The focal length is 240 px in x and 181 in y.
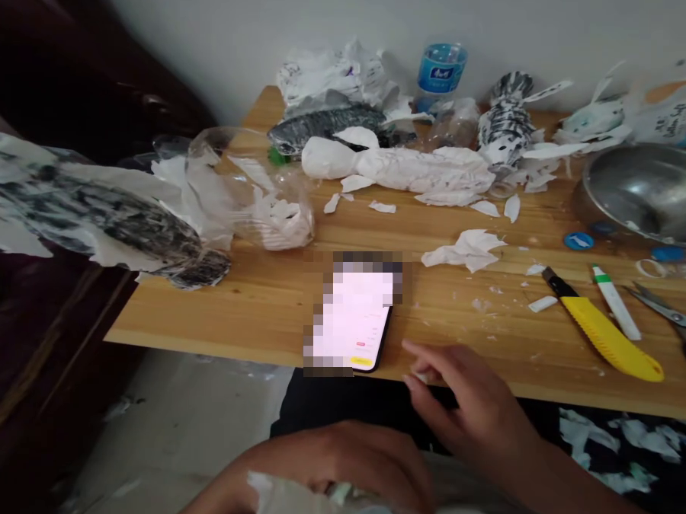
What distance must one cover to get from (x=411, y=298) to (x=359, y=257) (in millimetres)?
94

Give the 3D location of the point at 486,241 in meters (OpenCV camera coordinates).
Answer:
(0.168, -0.024, 0.265)

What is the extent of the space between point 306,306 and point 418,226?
0.196m

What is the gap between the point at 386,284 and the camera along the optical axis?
0.288 meters

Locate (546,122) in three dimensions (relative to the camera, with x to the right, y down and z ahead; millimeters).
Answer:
(357, -313, 390)

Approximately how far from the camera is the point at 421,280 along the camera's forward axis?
287 mm

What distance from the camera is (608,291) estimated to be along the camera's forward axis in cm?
25.1

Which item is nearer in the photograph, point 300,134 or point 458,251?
point 458,251

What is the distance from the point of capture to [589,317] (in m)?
0.236

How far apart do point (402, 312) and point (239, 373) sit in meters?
0.833

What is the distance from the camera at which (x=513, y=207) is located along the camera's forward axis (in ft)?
1.031

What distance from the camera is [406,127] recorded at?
370 millimetres

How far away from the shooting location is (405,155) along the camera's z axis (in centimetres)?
29.0

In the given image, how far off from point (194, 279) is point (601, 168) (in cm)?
55.2

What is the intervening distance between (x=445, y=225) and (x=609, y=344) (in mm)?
244

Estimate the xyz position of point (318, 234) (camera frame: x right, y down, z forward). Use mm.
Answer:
(-31, -40, 328)

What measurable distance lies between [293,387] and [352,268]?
0.281 m

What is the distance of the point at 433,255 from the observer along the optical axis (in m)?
0.276

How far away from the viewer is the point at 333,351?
256 millimetres
